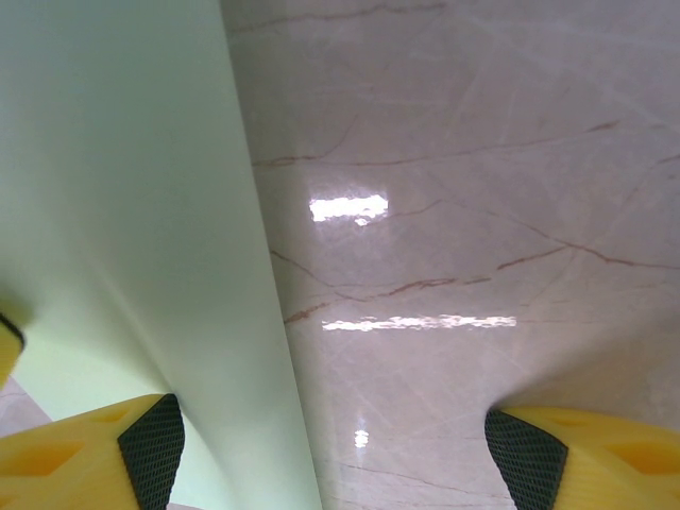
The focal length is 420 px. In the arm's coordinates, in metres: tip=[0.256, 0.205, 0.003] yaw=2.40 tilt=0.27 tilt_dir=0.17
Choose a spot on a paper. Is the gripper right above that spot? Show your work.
Paper: pixel (117, 191)
Going straight down, the gripper lands at: (343, 404)
Error right in the image ≈ -0.034 m
Error up in the image ≈ 0.054 m
Image right, in the arm's axes = (cos(yaw), sin(yaw)) = (cos(2.40), sin(2.40)) = (-0.737, 0.675)
Image up, in the arm's axes = (-sin(yaw), cos(yaw)) = (-0.675, -0.737)
Move = error right * image right + error up * image up = -0.034 * (-0.737, 0.675) + 0.054 * (-0.675, -0.737) = (-0.011, -0.063) m
Target = tip + move = (0.256, 0.205) + (-0.011, -0.063) = (0.245, 0.142) m
Distance to move = sqrt((-0.011)^2 + (-0.063)^2) = 0.064 m
Lined up (within 0.02 m)? 0.064 >= 0.02, so no
